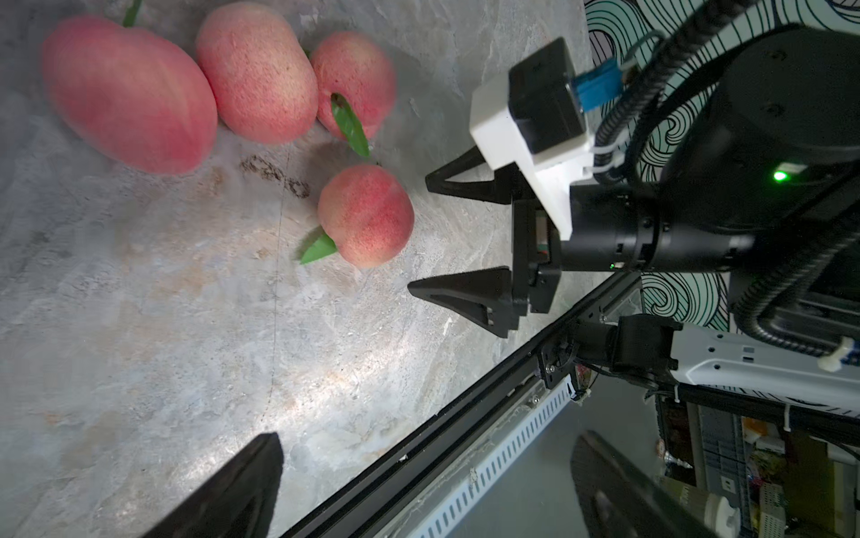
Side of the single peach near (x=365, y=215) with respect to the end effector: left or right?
Left.
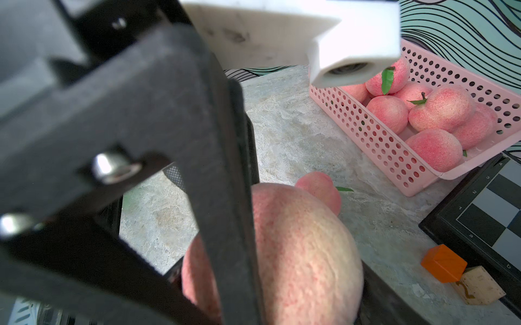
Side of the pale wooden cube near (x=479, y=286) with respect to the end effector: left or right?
Right.
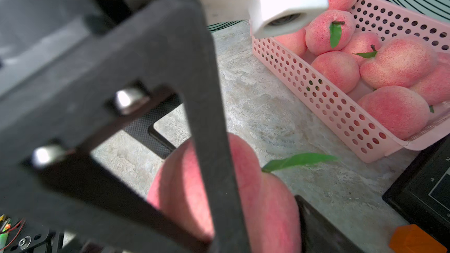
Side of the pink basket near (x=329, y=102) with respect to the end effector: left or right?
Right.
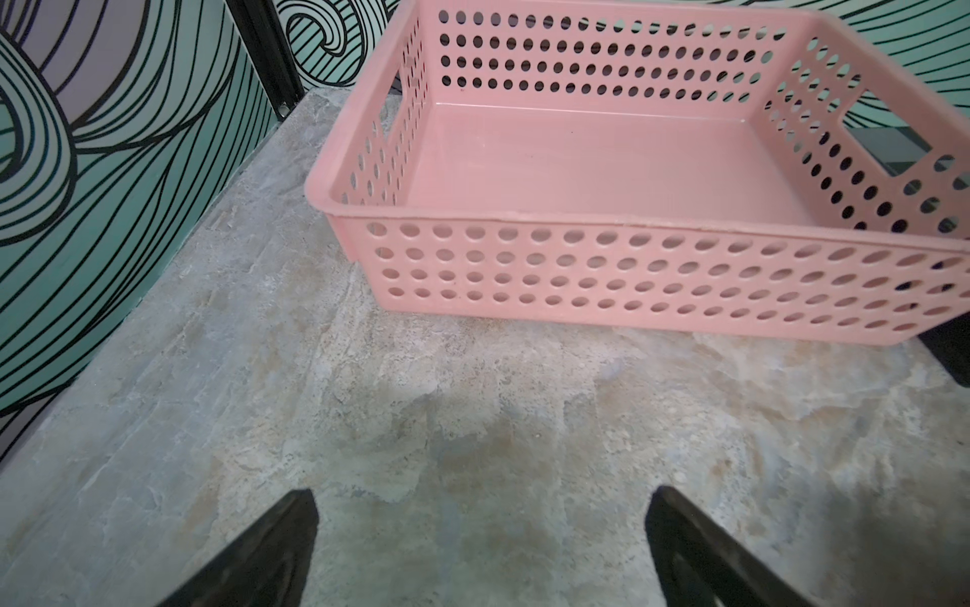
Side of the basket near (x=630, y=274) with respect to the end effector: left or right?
Right.
